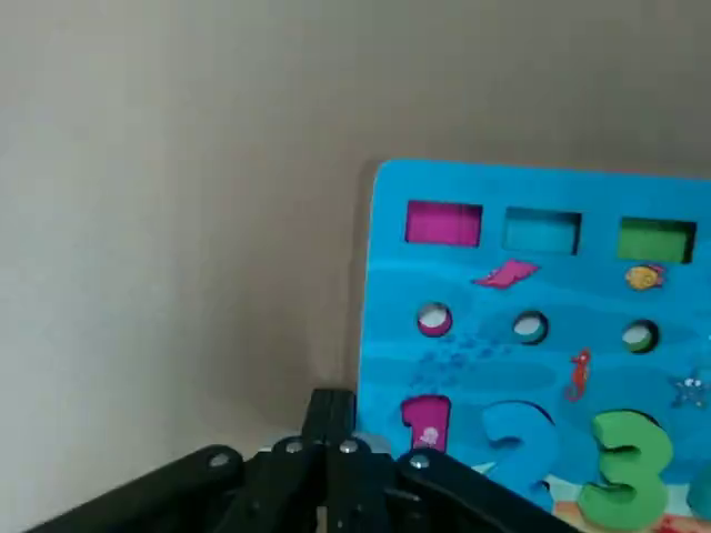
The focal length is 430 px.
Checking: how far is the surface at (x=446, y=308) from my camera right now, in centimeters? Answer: Around 14.3 centimeters
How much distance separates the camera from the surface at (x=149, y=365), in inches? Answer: Around 6.4 inches
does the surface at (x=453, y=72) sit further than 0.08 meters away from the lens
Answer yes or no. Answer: Yes
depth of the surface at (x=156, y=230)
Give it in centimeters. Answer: Around 15.7 centimeters
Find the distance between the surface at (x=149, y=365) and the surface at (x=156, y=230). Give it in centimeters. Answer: Around 5.1 centimeters
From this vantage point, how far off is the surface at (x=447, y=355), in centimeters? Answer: Around 14.3 centimeters
